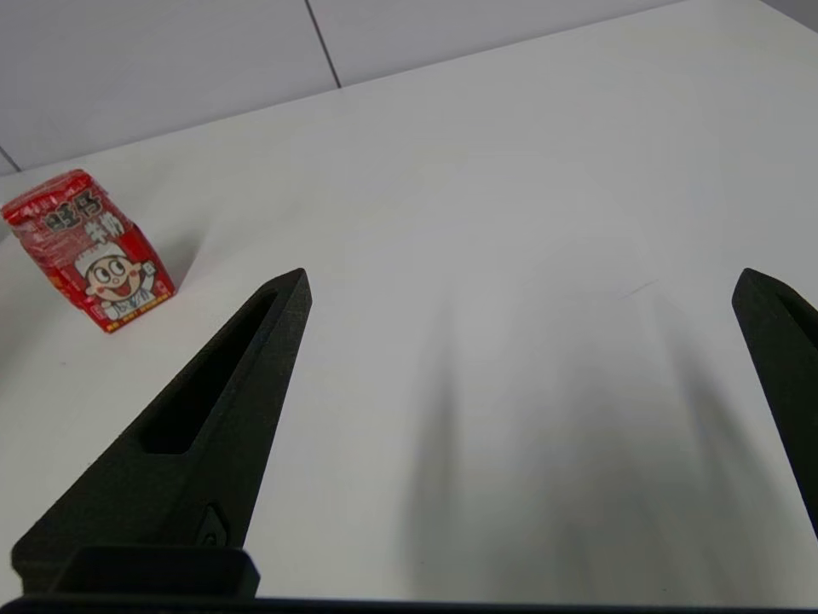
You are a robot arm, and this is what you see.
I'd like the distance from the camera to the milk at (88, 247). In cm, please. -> 29 cm
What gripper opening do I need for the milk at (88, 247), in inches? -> 2 in
